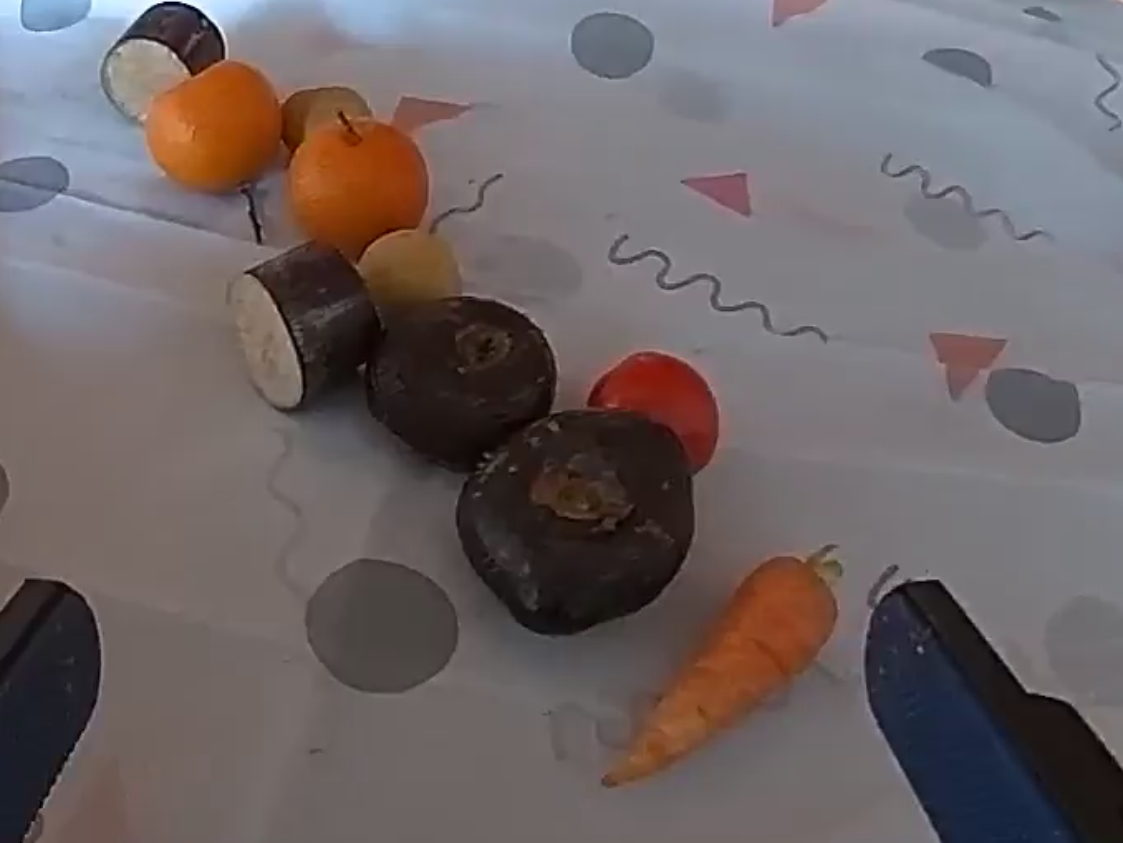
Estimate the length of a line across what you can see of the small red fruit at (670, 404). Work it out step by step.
True span ≈ 3.0 cm
Opposite edges: (609, 367), (719, 434)
Span in pixels = √((719 − 609)² + (434 − 367)²) = 129 px
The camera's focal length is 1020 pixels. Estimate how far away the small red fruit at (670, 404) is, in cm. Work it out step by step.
Depth = focal length × true span ÷ span in pixels = 1020 × 3.0 ÷ 129 = 23.7 cm
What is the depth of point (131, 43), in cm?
30.4
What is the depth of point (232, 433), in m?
0.232
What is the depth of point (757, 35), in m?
0.372
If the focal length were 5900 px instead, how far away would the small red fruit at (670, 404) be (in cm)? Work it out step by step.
Depth = focal length × true span ÷ span in pixels = 5900 × 3.0 ÷ 129 = 137.2 cm
